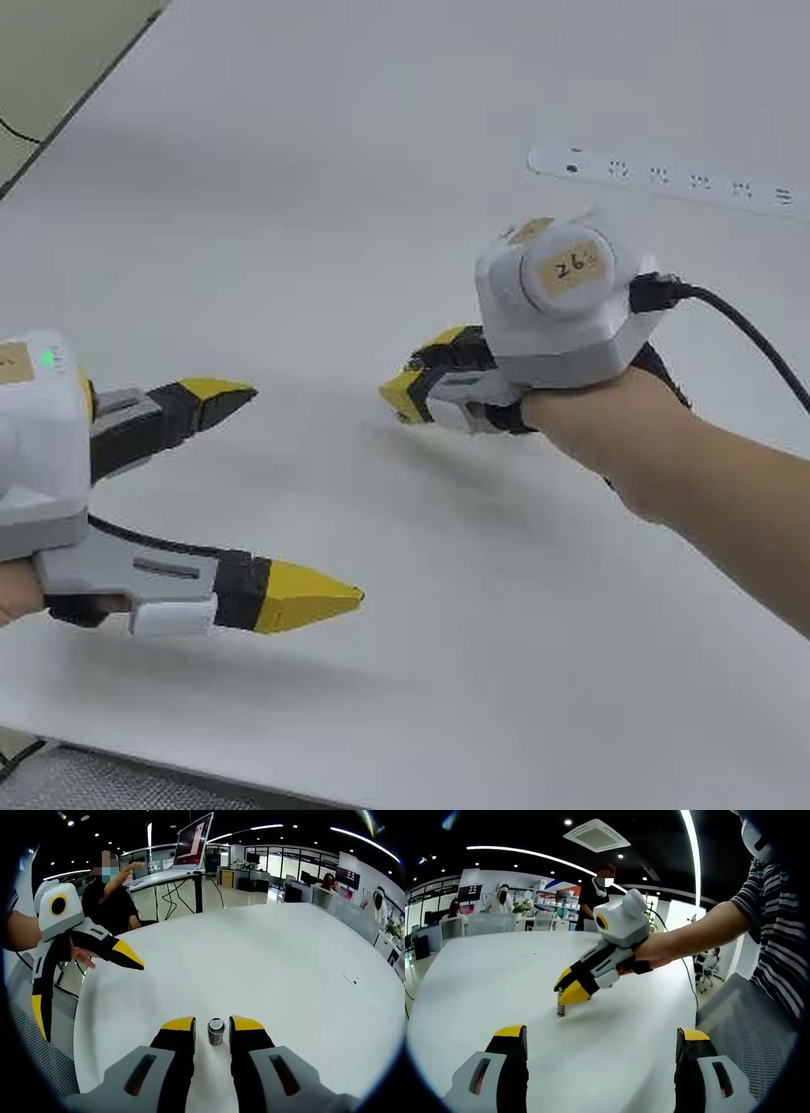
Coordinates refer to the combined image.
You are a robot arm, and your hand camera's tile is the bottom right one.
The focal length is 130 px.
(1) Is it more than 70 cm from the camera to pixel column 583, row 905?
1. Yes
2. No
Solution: 1. Yes
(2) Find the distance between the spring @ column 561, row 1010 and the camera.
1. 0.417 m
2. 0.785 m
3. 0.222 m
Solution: 3. 0.222 m
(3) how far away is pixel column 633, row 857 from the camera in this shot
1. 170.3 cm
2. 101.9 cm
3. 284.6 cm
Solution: 3. 284.6 cm
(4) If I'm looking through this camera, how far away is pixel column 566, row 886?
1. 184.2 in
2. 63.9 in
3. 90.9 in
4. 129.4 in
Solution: 1. 184.2 in
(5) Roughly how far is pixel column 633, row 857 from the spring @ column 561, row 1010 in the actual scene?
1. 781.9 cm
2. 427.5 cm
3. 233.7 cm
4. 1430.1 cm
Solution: 2. 427.5 cm
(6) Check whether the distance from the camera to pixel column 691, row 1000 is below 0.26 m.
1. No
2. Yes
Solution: 1. No
